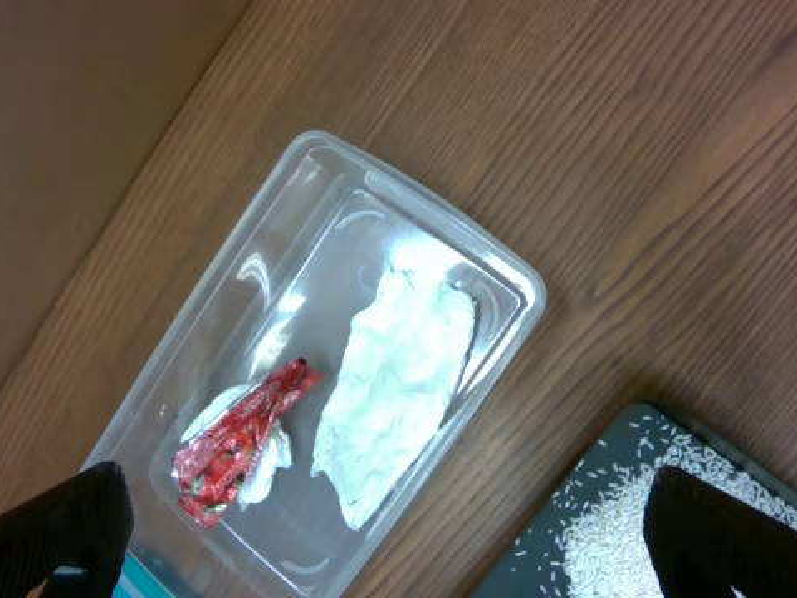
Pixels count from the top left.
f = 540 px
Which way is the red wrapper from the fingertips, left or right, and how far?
Compared with the fingertips, the red wrapper sits off to the side by 5.1 inches left.
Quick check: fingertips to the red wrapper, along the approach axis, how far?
The fingertips would draw level with the red wrapper after a forward move of 9.4 inches.
